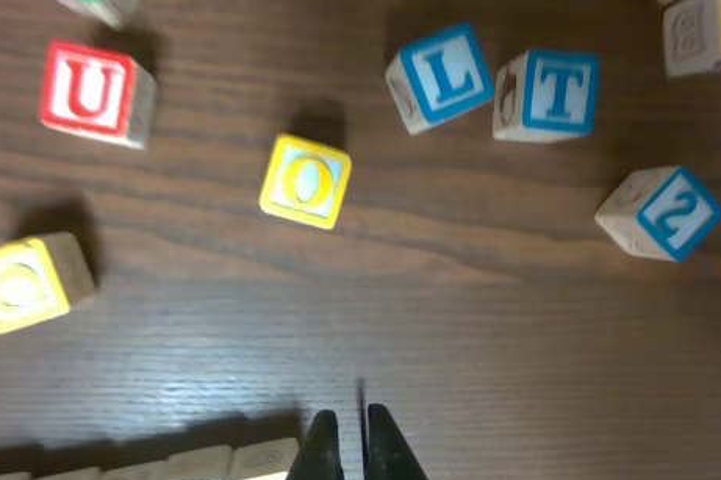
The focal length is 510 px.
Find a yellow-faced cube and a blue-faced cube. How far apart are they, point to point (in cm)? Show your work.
Yellow-faced cube: pixel (310, 166), depth ≈ 19.2 cm
Blue-faced cube: pixel (440, 82), depth ≈ 19.4 cm
Difference in the image plane ≈ 5.9 cm
Depth difference = 19.4 - 19.2 = 0.2 cm
Total distance = √(difference in the image plane² + depth difference²) = √(5.9² + 0.2²) = 5.9 cm
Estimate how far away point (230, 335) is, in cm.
22.8
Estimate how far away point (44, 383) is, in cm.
22.2
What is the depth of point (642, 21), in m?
0.23
